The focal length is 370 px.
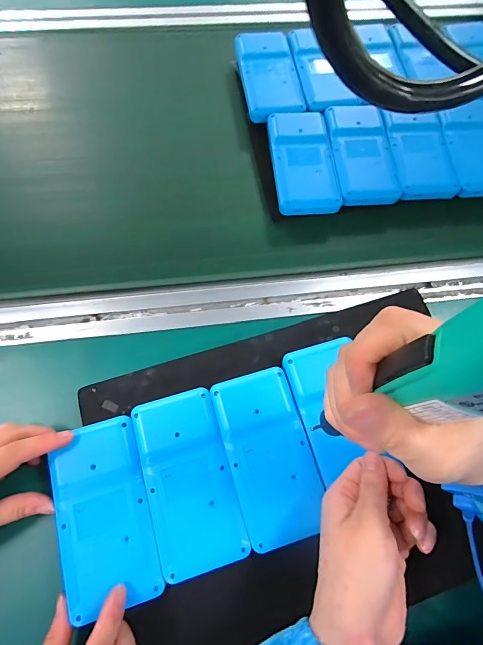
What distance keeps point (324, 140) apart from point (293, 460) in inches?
14.17

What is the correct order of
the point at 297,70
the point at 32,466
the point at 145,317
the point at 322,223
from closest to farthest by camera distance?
1. the point at 32,466
2. the point at 145,317
3. the point at 322,223
4. the point at 297,70

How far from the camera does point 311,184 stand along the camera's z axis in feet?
1.346

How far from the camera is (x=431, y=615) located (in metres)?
0.302

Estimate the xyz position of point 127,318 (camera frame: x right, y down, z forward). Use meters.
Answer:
(-0.119, -0.004, 0.383)

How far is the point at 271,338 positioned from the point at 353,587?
0.202 m

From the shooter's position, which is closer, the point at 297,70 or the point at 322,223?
the point at 322,223

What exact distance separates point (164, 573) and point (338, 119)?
50.1cm

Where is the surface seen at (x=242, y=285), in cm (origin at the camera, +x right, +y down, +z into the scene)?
(0.1, -4.0, 40.1)

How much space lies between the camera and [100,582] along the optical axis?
275mm

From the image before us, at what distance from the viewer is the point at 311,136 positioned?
436mm

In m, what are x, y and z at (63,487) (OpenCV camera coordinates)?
(-0.142, 0.131, 0.293)

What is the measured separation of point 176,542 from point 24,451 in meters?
0.135

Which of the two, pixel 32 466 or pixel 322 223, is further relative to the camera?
pixel 322 223

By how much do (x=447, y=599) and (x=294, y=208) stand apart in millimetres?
386

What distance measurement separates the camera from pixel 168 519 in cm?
29.4

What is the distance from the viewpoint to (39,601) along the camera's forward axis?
318 mm

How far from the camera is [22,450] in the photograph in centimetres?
27.5

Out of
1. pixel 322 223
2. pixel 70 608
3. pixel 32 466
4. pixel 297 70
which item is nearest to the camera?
pixel 70 608

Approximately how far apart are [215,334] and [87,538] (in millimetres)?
204

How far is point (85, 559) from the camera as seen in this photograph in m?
0.279

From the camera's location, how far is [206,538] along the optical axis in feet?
0.958

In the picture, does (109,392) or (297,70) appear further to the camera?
(297,70)
